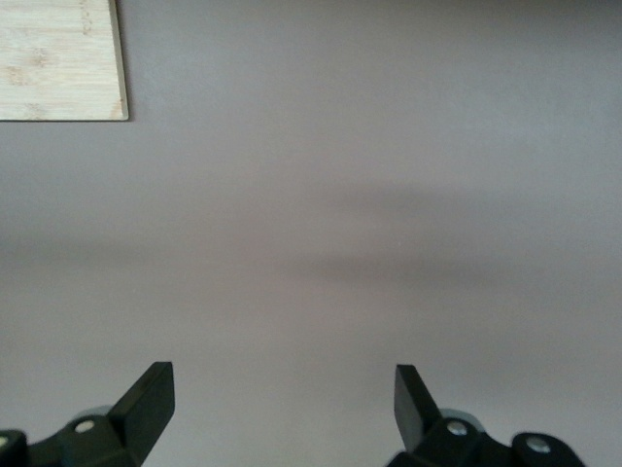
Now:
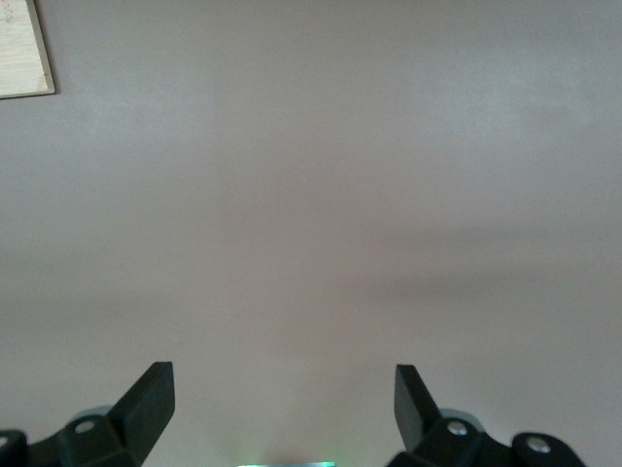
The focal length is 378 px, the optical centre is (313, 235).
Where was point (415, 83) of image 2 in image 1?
[540, 148]
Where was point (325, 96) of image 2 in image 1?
[439, 153]
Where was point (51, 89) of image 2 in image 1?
[126, 116]
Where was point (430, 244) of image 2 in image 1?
[521, 319]
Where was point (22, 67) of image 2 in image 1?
[96, 89]
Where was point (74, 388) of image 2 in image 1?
hidden
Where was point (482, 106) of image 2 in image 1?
[607, 180]
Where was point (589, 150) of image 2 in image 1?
out of view
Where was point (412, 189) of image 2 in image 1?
[515, 261]
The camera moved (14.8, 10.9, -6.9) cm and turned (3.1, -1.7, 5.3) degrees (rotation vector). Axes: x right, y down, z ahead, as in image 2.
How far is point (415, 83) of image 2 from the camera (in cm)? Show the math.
Match in image 1: (540, 148)
Lens distortion: small
With the camera's turn undone = (540, 148) rotated by (-3.1, 1.7, -5.3) degrees = (544, 147)
Disparity in x = 544 - 415 = 129 px
Pixels from centre = 544 - 313 = 231 px
Depth = (focal length · move right - pixels from centre · move ahead) / disparity = (378 · 14.8 - 231 · (-6.9)) / 129 = (5594.4 - (-1593.9)) / 129 = 7188.3 / 129 = 55.7 cm
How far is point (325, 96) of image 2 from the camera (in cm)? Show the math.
Match in image 1: (439, 153)
Lens distortion: small
With the camera's turn undone = (439, 153) rotated by (-3.1, 1.7, -5.3) degrees = (443, 162)
Disparity in x = 443 - 325 = 118 px
Pixels from centre = 443 - 313 = 130 px
Depth = (focal length · move right - pixels from centre · move ahead) / disparity = (378 · 14.8 - 130 · (-6.9)) / 118 = (5594.4 - (-897)) / 118 = 6491.4 / 118 = 55.0 cm
